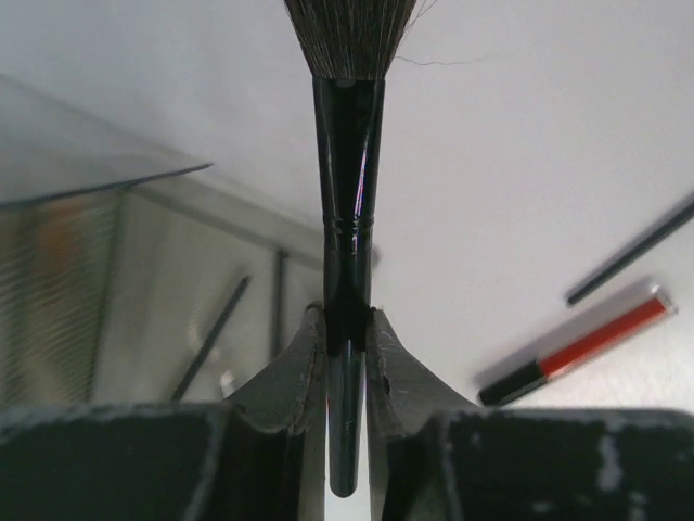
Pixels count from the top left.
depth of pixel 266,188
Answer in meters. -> 0.257 metres.
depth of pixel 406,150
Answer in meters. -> 0.228 metres.
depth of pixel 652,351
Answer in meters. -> 0.220 metres.
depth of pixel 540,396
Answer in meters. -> 0.244 metres.
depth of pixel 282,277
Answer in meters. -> 0.270 metres.
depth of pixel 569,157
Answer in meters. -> 0.206 metres.
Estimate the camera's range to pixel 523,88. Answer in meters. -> 0.204 metres.
